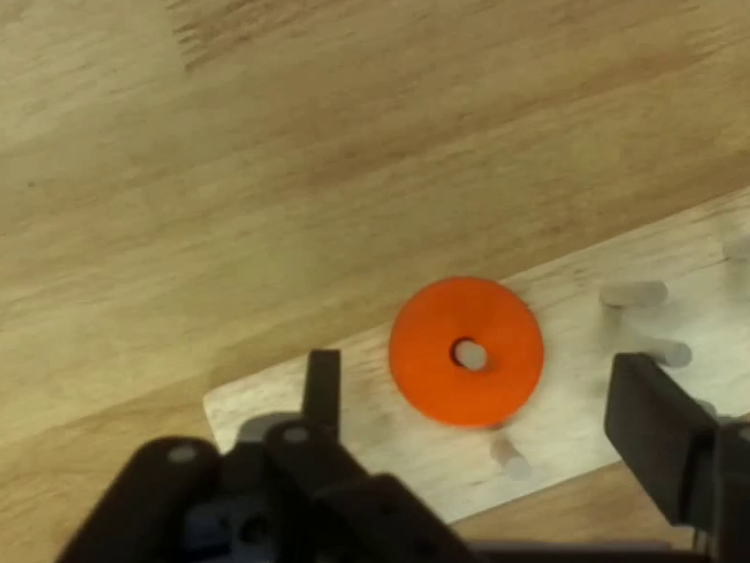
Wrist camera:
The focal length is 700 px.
**Would a 2 cm slot accommodate the orange disk widthwise?**
no

**What distance separates the orange disk from the camera? Answer in a sentence.**
From where the picture was taken, the orange disk is about 18.1 cm away.

